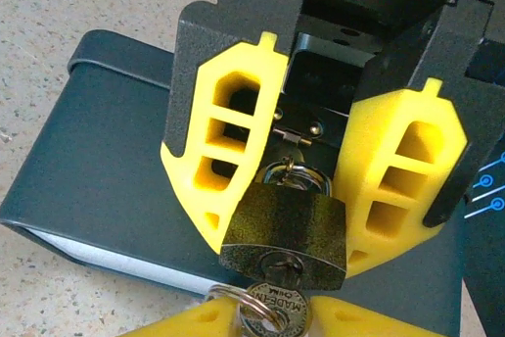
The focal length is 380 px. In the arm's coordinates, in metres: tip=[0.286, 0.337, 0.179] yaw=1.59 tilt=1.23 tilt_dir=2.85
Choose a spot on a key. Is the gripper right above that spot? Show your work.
Key: at (284, 310)
Where the gripper would land: (274, 315)
Gap right in the picture ≈ -0.001 m
Gap up in the picture ≈ -0.001 m
Picture right, in the arm's axes = (cos(yaw), sin(yaw)) = (cos(1.59), sin(1.59)) = (-0.019, 1.000)
Picture up, in the arm's axes = (-sin(yaw), cos(yaw)) = (-1.000, -0.019)
Move = gap right × picture right + gap up × picture up = -0.001 × (-0.019, 1.000) + (-0.001) × (-1.000, -0.019) = (0.001, -0.001) m
Goal = tip + move = (0.286, 0.337) + (0.001, -0.001) = (0.287, 0.336) m
Length of the move = √(0.001² + (-0.001)²) = 0.001 m
Lined up (within 0.02 m)? 0.001 < 0.02, so yes
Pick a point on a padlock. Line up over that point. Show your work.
Padlock: at (282, 233)
Where the gripper would land: (274, 315)
Gap right in the picture ≈ -0.007 m (as if seen from straight overhead; perspective puts the point's pixel right of the landing spot)
Gap up in the picture ≈ 0.015 m
Picture right, in the arm's axes = (cos(yaw), sin(yaw)) = (cos(1.59), sin(1.59)) = (-0.019, 1.000)
Picture up, in the arm's axes = (-sin(yaw), cos(yaw)) = (-1.000, -0.019)
Move = gap right × picture right + gap up × picture up = -0.007 × (-0.019, 1.000) + 0.015 × (-1.000, -0.019) = (-0.015, -0.007) m
Goal = tip + move = (0.286, 0.337) + (-0.015, -0.007) = (0.271, 0.330) m
Length of the move = √((-0.015)² + (-0.007)²) = 0.017 m
Already lined up (within 0.02 m)? 0.017 < 0.02, so yes
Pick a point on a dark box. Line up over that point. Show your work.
Dark box: at (102, 160)
Where the gripper would land: (274, 315)
Gap right in the picture ≈ -0.042 m
Gap up in the picture ≈ 0.051 m
Picture right, in the arm's axes = (cos(yaw), sin(yaw)) = (cos(1.59), sin(1.59)) = (-0.019, 1.000)
Picture up, in the arm's axes = (-sin(yaw), cos(yaw)) = (-1.000, -0.019)
Move = gap right × picture right + gap up × picture up = -0.042 × (-0.019, 1.000) + 0.051 × (-1.000, -0.019) = (-0.050, -0.043) m
Goal = tip + move = (0.286, 0.337) + (-0.050, -0.043) = (0.236, 0.294) m
Length of the move = √((-0.050)² + (-0.043)²) = 0.066 m
Already lined up (within 0.02 m)? 0.066 ≥ 0.02, so no
